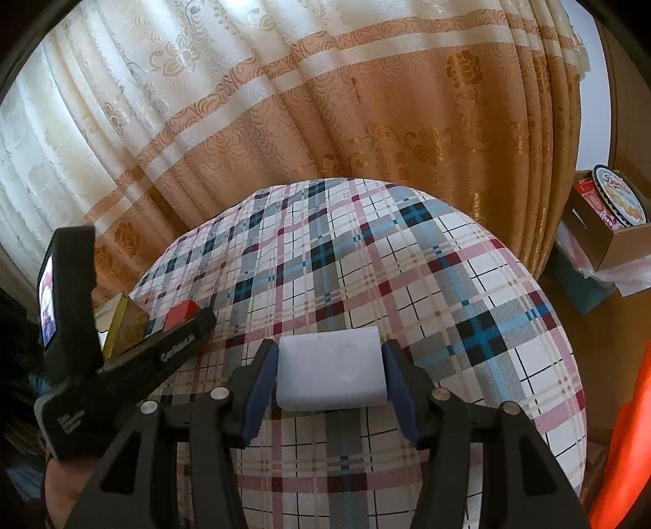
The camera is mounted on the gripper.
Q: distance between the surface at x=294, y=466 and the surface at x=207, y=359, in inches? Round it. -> 5in
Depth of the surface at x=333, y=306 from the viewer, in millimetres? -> It's 165mm away.
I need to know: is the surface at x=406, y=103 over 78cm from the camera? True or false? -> false
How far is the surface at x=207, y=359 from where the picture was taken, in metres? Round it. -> Depth: 0.18m.
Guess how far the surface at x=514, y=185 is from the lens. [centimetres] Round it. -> Somewhere near 38cm.
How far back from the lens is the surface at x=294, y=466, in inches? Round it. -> Looks like 4in.
